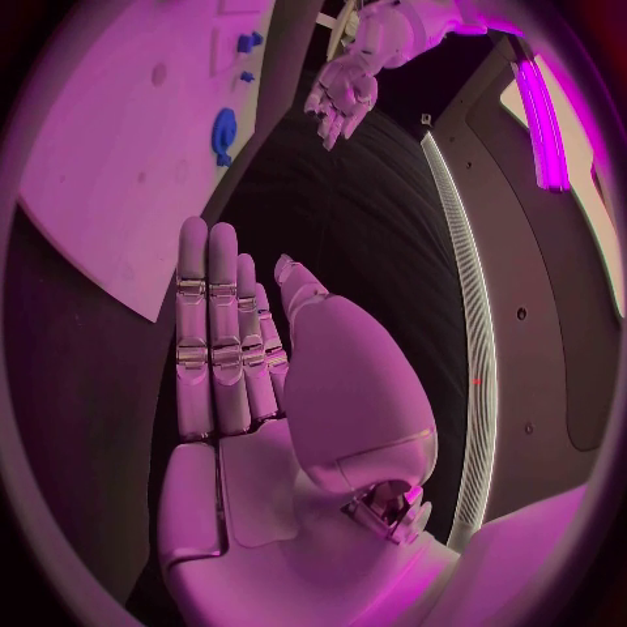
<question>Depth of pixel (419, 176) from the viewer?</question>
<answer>It's 158.0 centimeters away.</answer>
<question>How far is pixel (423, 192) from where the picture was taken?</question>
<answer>Pixel (423, 192) sits about 148.2 centimeters away.</answer>
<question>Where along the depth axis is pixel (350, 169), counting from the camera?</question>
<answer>Somewhere near 108.9 centimeters.</answer>
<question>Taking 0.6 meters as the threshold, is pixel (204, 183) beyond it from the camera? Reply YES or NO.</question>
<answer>NO</answer>
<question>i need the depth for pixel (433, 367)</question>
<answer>It's roughly 89.4 centimeters from the lens.</answer>
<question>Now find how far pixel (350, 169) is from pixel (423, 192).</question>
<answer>102.6 centimeters or so.</answer>
